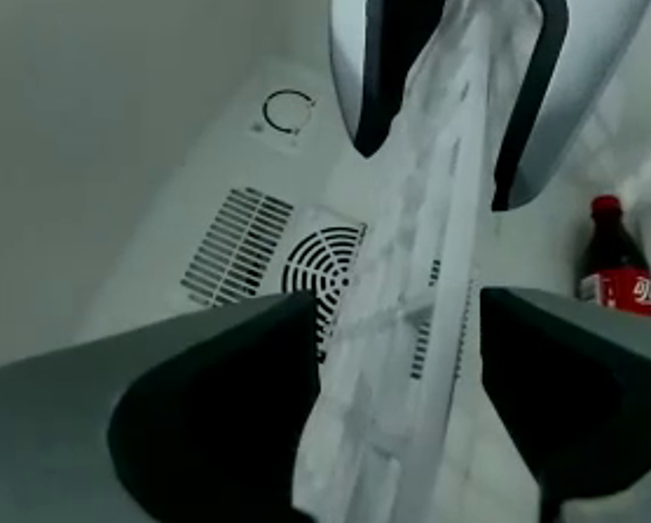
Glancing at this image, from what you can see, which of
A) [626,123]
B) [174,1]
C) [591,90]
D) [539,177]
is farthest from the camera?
[626,123]

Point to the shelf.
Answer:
[425, 233]

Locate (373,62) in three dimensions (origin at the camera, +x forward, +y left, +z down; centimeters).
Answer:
(11.6, -1.6, -7.3)

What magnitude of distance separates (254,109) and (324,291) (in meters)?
0.16

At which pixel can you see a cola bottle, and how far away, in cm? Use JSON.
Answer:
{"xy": [610, 275], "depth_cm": 23.0}

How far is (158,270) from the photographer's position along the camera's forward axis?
9.41 inches

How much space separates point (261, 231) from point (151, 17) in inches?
6.14

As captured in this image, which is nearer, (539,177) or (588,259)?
(539,177)

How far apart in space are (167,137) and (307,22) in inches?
5.83

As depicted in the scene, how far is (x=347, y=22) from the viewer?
0.365ft

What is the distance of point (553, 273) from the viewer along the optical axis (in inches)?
10.85

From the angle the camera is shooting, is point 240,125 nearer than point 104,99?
No

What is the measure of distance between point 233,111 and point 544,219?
0.29 m

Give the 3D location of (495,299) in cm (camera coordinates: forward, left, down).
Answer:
(7.4, -3.6, 1.0)

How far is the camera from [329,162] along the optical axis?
280 mm

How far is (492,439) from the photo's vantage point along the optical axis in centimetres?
23.6

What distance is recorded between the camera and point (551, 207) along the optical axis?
29.0 centimetres

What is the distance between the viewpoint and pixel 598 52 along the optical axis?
0.08 metres

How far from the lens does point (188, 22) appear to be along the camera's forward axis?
6.40 inches
